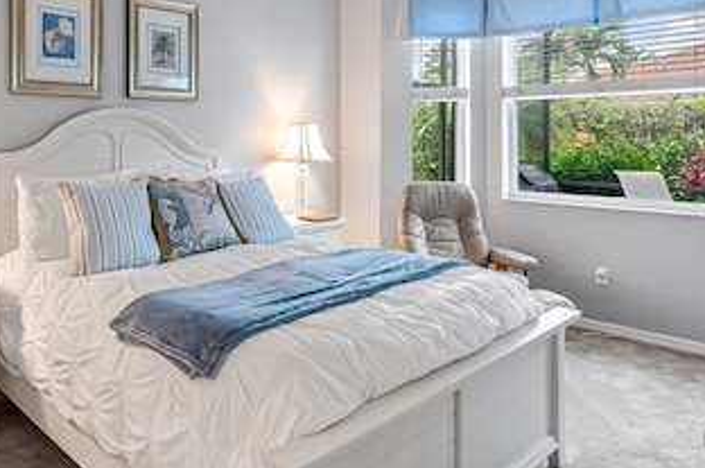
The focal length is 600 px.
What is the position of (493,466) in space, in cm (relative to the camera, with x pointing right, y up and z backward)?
(43, -77, -238)

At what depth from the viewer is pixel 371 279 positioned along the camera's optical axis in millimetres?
2366

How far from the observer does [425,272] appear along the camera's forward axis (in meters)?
2.57

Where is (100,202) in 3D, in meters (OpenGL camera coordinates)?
(-1.10, 0.13, -2.45)

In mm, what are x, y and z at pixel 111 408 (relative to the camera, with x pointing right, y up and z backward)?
(-780, -558, -1893)

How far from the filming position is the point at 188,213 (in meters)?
2.75

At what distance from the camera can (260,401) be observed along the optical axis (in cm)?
160

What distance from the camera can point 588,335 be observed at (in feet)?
15.4

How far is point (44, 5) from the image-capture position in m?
2.64

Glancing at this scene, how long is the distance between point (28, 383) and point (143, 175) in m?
1.13

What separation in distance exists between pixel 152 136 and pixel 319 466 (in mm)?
2304

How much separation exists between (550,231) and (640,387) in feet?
4.58

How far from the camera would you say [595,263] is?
4.77 m

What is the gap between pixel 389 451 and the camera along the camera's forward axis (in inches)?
72.8

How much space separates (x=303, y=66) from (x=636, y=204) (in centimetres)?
240

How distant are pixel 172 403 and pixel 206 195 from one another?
136 cm

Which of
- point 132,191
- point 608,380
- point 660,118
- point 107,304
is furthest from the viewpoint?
point 660,118

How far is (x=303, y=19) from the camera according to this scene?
4.30 m

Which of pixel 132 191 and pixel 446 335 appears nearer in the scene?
pixel 446 335

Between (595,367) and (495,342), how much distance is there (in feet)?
6.25

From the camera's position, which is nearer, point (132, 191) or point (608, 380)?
point (132, 191)

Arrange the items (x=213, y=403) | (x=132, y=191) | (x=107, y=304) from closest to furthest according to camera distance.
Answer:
(x=213, y=403), (x=107, y=304), (x=132, y=191)

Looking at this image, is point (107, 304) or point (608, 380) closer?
point (107, 304)
